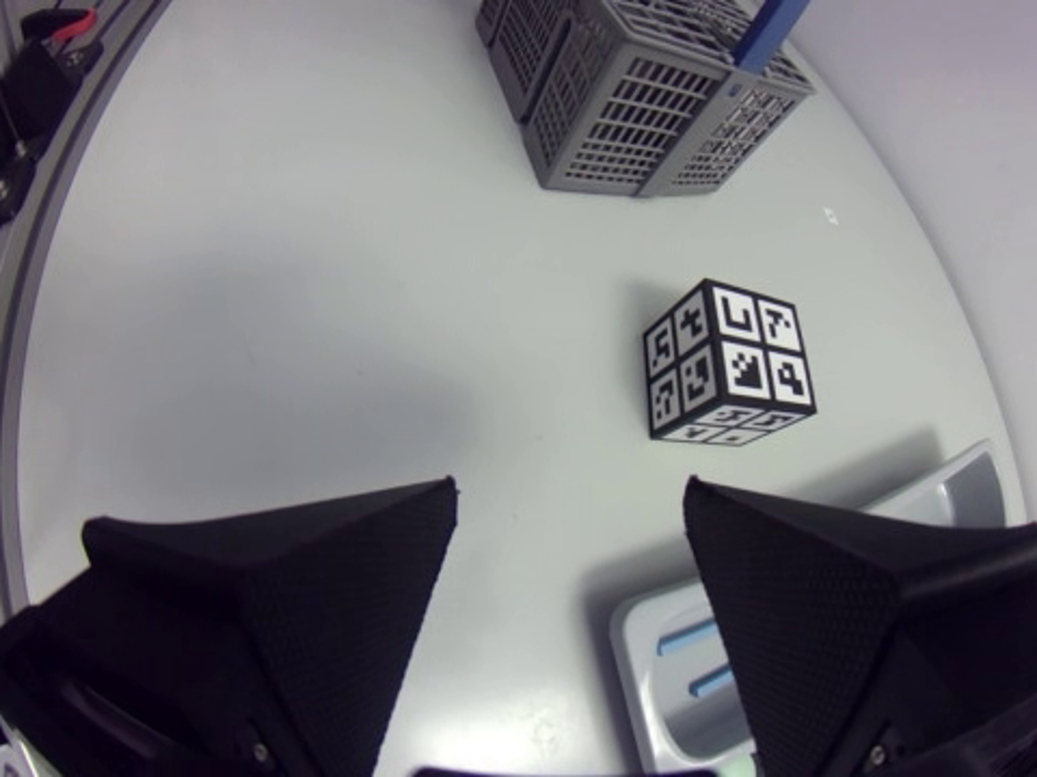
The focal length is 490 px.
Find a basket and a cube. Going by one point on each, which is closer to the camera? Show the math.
Basket: at (647, 117), depth: about 23.9 cm
Cube: at (729, 378), depth: about 19.9 cm
Depths: 19.9 < 23.9
Closer: cube
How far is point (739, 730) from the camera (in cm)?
16.7
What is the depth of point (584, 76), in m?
0.22
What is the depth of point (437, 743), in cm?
14.9
